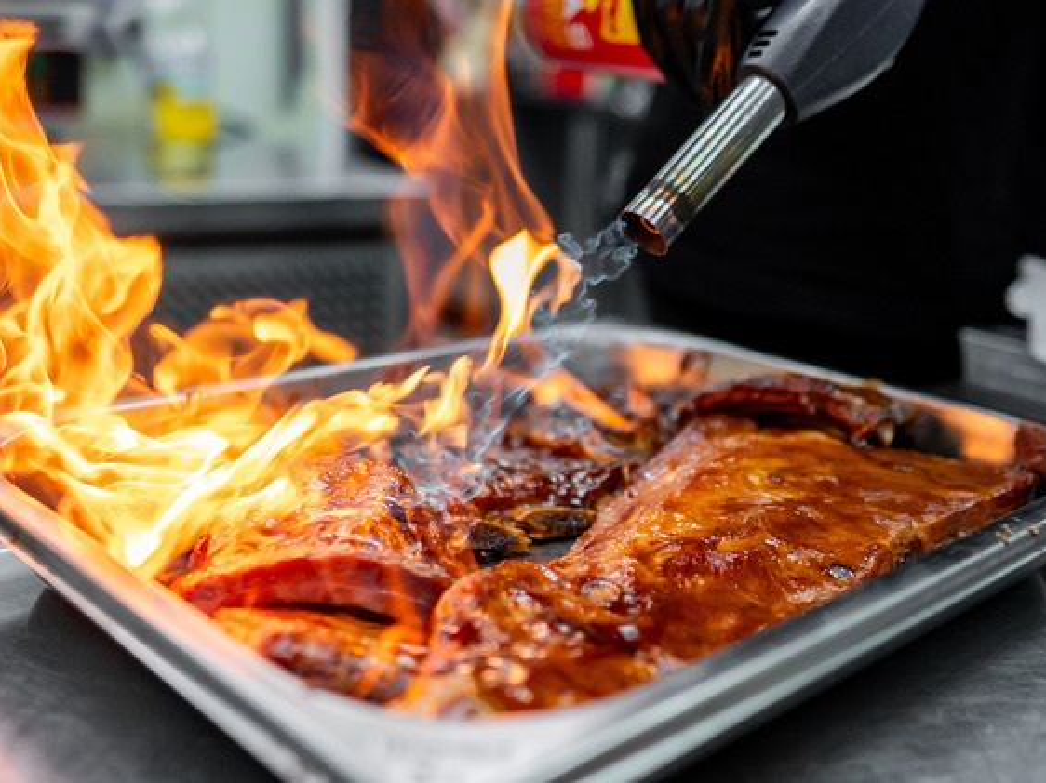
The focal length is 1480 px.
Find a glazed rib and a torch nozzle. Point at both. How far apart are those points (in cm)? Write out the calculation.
Glazed rib: at (697, 562), depth ≈ 49.4 cm
Torch nozzle: at (704, 164), depth ≈ 55.9 cm
Difference across the image ≈ 14.3 cm
Depth difference = 55.9 − 49.4 = 6.5 cm
Straight-line distance = √(difference across the image² + depth difference²) = √(14.3² + 6.5²) = 15.7 cm
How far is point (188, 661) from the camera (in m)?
0.41
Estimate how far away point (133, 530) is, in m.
0.51
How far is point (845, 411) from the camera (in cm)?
63.0
